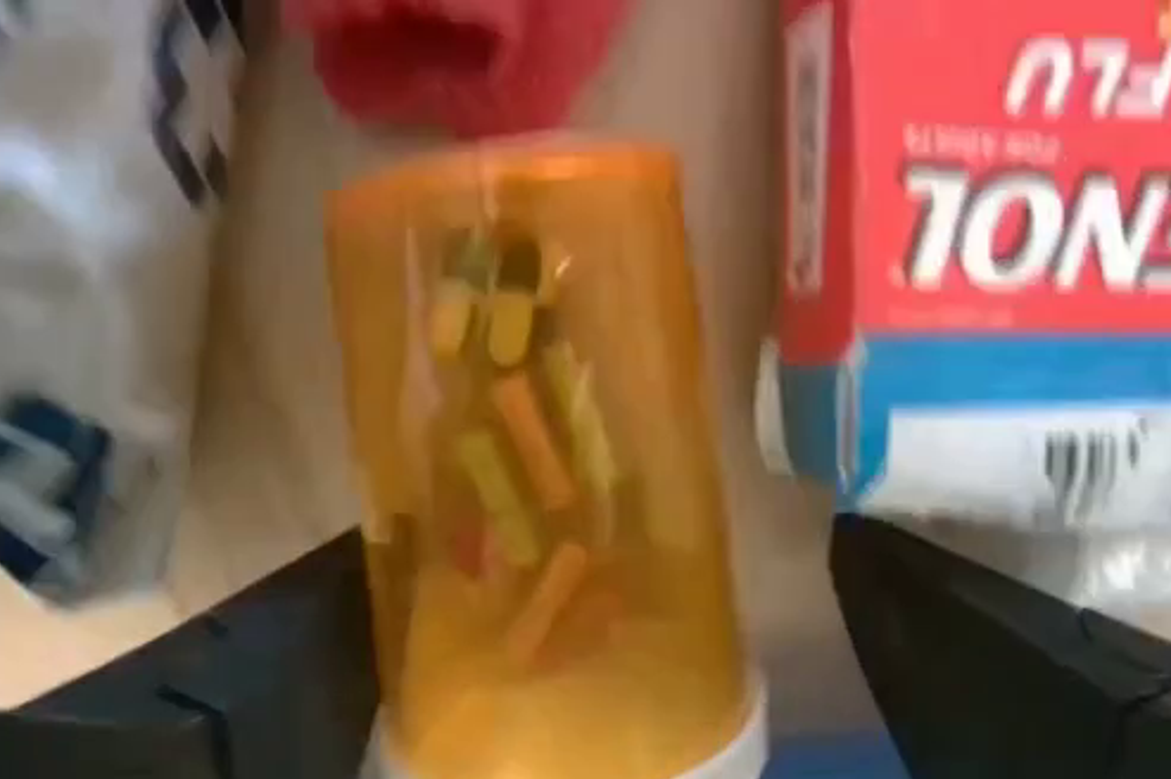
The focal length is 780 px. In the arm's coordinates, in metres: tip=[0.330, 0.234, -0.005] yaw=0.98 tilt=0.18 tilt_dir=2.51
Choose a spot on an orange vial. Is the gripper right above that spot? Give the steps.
Orange vial: pixel (533, 452)
Where the gripper would land: (642, 559)
Gap right in the picture ≈ -0.014 m
Gap up in the picture ≈ 0.022 m
Picture right, in the arm's axes = (cos(yaw), sin(yaw)) = (cos(0.98), sin(0.98)) = (0.557, 0.830)
Picture up, in the arm's axes = (-sin(yaw), cos(yaw)) = (-0.830, 0.557)
Move = gap right × picture right + gap up × picture up = -0.014 × (0.557, 0.830) + 0.022 × (-0.830, 0.557) = (-0.026, 0.001) m
Goal = tip + move = (0.330, 0.234) + (-0.026, 0.001) = (0.304, 0.235) m
Length of the move = √((-0.026)² + 0.001²) = 0.026 m
Lined up (within 0.02 m)? 0.026 ≥ 0.02, so no
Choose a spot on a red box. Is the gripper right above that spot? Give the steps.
Red box: pixel (1067, 214)
Where the gripper would land: (642, 559)
Gap right in the picture ≈ 0.040 m
Gap up in the picture ≈ 0.046 m
Picture right, in the arm's axes = (cos(yaw), sin(yaw)) = (cos(0.98), sin(0.98)) = (0.557, 0.830)
Picture up, in the arm's axes = (-sin(yaw), cos(yaw)) = (-0.830, 0.557)
Move = gap right × picture right + gap up × picture up = 0.040 × (0.557, 0.830) + 0.046 × (-0.830, 0.557) = (-0.016, 0.059) m
Goal = tip + move = (0.330, 0.234) + (-0.016, 0.059) = (0.314, 0.293) m
Length of the move = √((-0.016)² + 0.059²) = 0.061 m
Lined up (within 0.02 m)? 0.061 ≥ 0.02, so no
